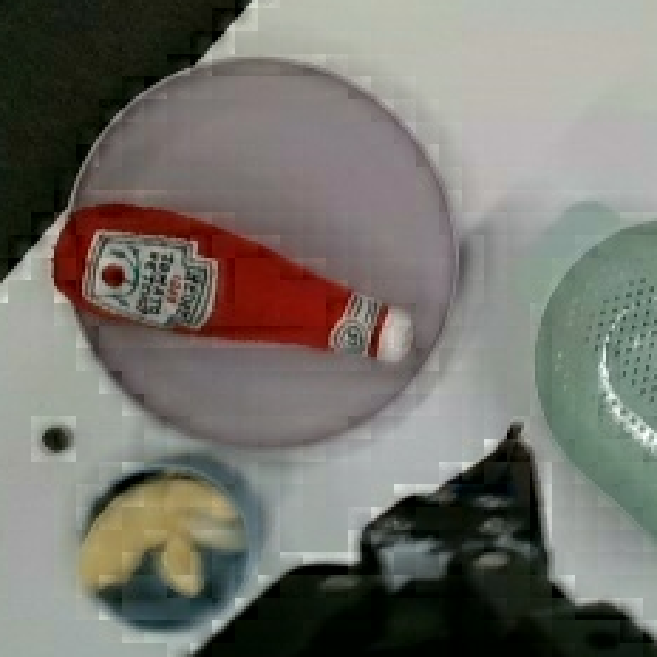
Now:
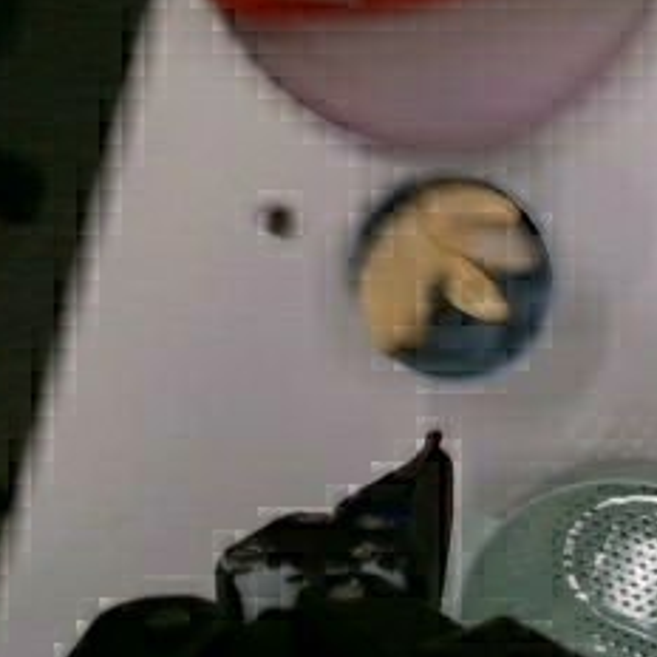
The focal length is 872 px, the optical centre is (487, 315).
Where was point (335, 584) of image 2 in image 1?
on the gripper
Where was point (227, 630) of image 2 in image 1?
on the gripper
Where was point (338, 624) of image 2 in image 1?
on the gripper
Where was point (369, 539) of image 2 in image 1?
on the gripper
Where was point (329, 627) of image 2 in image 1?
on the gripper
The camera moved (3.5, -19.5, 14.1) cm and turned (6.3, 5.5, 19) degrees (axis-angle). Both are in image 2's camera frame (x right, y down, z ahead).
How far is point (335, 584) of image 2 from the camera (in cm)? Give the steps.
Same point in image 1: it moves with the camera, so can't triangulate
Estimated depth ≈ 10.3 cm
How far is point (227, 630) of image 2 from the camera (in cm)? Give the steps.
Same point in image 1: it moves with the camera, so can't triangulate
Estimated depth ≈ 9.6 cm
